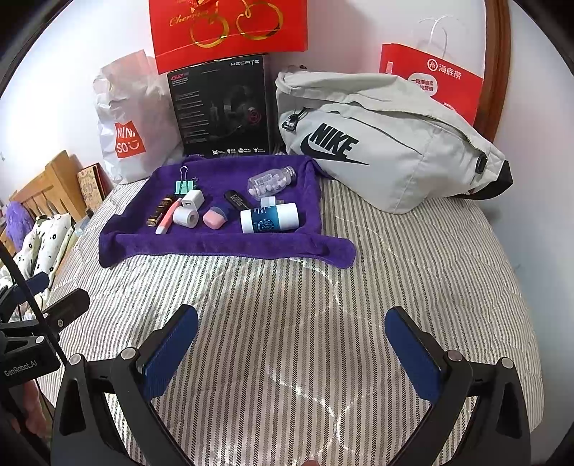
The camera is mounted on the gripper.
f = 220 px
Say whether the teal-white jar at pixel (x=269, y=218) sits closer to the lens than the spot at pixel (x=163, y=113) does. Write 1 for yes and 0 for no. 1
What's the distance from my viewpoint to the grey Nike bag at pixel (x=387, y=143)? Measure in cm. 26.5 centimetres
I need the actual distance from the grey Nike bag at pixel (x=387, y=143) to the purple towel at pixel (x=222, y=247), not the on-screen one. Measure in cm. 26.4 centimetres
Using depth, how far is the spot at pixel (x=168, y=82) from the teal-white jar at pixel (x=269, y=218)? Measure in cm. 38.3 centimetres
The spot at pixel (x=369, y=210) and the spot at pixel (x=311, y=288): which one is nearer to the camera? The spot at pixel (x=311, y=288)
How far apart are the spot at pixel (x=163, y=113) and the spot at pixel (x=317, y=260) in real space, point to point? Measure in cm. 44.7 centimetres
